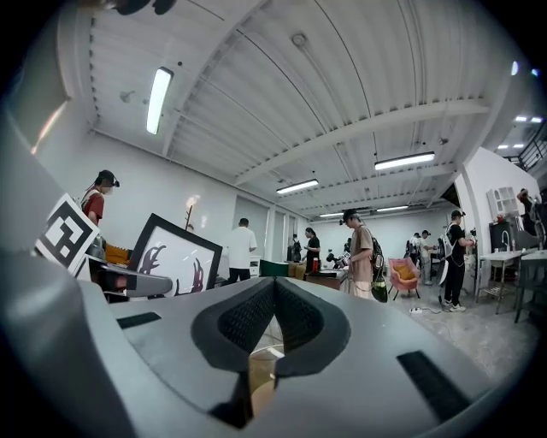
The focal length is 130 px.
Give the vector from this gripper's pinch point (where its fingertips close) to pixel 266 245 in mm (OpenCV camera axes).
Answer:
(-257, 1016, 4438)

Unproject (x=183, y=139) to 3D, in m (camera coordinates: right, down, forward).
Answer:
(-1.790, -1.494, 2.048)

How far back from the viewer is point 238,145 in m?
2.295

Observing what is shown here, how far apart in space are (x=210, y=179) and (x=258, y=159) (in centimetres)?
152.8

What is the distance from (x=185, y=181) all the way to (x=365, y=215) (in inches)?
235.16

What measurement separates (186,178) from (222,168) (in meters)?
0.943

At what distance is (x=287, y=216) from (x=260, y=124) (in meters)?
3.711

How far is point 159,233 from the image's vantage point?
0.169 metres

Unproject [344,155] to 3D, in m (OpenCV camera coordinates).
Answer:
(1.399, -1.191, 2.258)

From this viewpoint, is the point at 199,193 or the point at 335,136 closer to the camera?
the point at 335,136

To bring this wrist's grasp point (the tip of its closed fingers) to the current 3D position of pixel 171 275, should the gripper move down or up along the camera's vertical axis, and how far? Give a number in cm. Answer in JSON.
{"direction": "down", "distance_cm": 4.1}

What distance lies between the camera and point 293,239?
5044mm

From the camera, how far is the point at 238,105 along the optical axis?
4.712 ft

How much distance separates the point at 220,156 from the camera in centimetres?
264.9

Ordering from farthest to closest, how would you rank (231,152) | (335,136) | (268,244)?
(268,244)
(231,152)
(335,136)

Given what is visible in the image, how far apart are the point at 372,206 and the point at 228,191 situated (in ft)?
16.621

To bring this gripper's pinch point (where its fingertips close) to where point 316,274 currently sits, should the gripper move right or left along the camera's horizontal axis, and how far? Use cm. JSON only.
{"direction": "right", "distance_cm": 57.8}

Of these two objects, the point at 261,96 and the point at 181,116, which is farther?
the point at 181,116

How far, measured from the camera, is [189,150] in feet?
7.866

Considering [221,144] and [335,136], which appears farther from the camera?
[221,144]

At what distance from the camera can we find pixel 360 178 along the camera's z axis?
9.647 ft

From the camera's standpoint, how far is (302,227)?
528.1 centimetres

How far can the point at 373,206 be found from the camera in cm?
416.8

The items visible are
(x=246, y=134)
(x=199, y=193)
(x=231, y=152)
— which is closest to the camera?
(x=246, y=134)

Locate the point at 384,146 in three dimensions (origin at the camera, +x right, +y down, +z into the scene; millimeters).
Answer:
(2023, -1253, 1776)

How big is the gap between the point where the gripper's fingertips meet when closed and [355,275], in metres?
1.669

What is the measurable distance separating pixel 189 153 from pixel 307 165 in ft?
8.911
